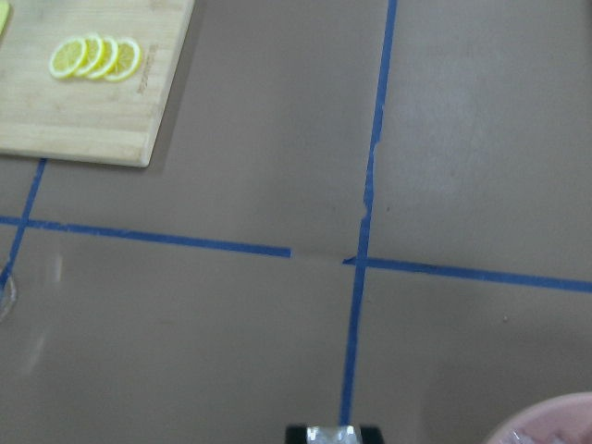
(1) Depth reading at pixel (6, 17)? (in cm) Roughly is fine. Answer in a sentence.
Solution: I'd estimate 58 cm.
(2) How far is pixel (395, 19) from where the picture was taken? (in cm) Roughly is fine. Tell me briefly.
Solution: Roughly 50 cm.
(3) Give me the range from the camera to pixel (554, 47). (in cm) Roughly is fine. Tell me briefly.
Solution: Somewhere near 46 cm.
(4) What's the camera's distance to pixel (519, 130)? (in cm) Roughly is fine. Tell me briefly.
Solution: Roughly 44 cm.
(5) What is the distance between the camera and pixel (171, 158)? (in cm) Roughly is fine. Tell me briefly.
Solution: About 50 cm from the camera.
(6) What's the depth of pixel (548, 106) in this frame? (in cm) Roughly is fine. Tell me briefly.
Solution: Around 44 cm.
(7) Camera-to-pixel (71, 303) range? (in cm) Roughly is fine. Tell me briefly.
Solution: Depth: 46 cm.
